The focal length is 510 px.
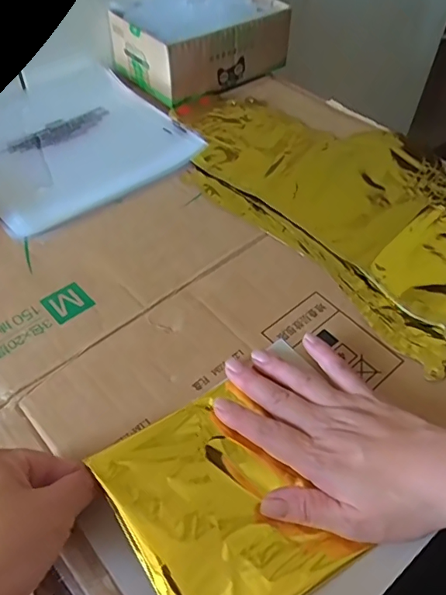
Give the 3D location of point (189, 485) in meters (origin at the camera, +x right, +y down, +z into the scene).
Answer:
(-0.020, 0.115, 0.306)

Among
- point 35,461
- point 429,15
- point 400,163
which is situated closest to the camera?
point 35,461

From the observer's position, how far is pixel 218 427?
34.1 cm

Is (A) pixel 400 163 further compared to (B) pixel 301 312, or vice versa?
(A) pixel 400 163

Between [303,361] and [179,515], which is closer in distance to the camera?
[179,515]

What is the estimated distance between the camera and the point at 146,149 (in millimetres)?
548

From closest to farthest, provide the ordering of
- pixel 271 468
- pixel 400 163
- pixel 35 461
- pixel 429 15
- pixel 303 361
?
pixel 35 461 → pixel 271 468 → pixel 303 361 → pixel 400 163 → pixel 429 15

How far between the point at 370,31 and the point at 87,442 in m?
1.40

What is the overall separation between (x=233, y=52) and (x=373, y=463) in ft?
1.65

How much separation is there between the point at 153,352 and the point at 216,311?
0.06 meters

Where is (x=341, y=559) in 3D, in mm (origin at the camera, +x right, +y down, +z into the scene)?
(69, 152, 288)

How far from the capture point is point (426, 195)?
52.0 cm

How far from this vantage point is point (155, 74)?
1.947 feet

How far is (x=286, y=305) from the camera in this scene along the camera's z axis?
0.42 m

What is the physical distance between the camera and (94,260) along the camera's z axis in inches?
17.53

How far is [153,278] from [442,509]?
27.3 cm

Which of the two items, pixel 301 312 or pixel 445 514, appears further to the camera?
pixel 301 312

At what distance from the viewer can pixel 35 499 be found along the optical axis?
0.806ft

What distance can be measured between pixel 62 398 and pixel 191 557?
0.471 feet

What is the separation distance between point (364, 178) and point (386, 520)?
0.36 m

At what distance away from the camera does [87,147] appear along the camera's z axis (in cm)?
55.4

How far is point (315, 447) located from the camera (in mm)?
309

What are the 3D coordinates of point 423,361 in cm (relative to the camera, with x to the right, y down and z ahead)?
(15.3, 4.9, 38.7)
